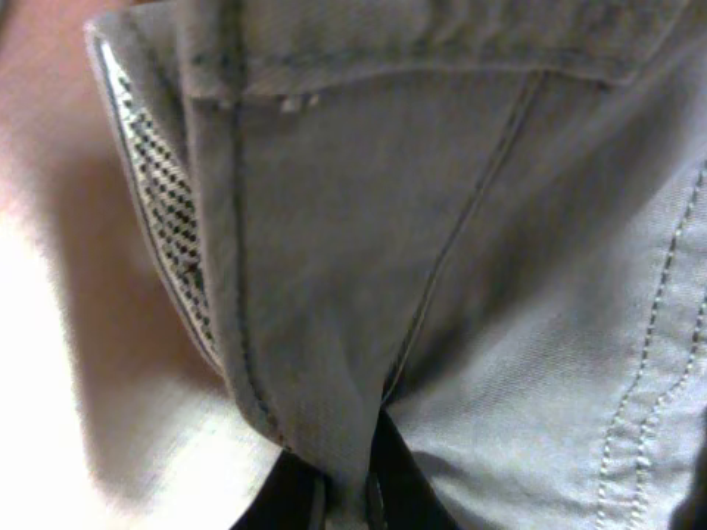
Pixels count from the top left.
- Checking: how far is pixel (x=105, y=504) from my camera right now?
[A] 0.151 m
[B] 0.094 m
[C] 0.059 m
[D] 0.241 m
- [B] 0.094 m
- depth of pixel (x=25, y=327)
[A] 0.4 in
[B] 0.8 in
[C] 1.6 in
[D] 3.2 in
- [D] 3.2 in
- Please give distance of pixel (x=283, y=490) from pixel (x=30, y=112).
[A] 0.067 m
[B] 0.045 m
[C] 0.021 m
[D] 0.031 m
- [A] 0.067 m
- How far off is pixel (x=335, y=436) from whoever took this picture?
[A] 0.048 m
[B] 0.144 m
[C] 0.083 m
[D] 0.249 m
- [C] 0.083 m
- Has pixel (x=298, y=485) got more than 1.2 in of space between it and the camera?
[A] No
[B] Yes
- [B] Yes
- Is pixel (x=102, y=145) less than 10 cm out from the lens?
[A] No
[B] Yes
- [B] Yes
